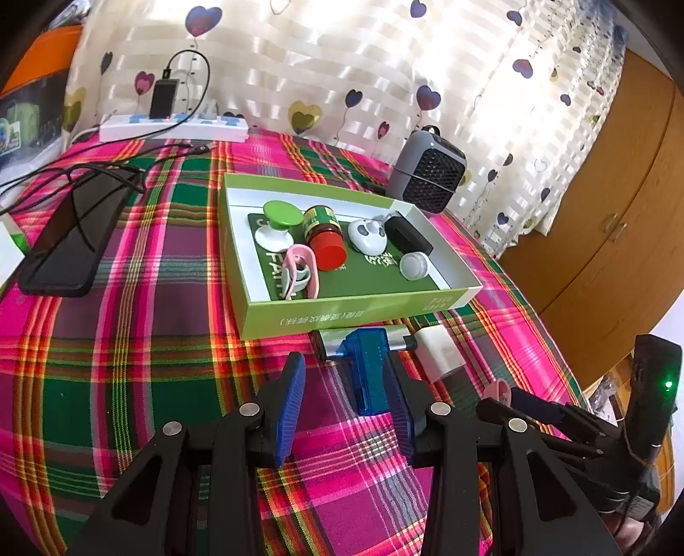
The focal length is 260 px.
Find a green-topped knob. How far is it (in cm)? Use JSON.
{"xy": [278, 218], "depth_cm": 18.8}
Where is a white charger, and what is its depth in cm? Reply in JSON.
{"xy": [438, 353], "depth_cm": 17.9}
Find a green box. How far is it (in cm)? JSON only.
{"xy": [342, 312], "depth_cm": 16.4}
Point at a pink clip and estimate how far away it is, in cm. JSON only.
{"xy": [304, 274], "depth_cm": 18.6}
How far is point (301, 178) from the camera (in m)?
0.326
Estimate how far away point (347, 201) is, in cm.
28.0
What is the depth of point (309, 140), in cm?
48.6
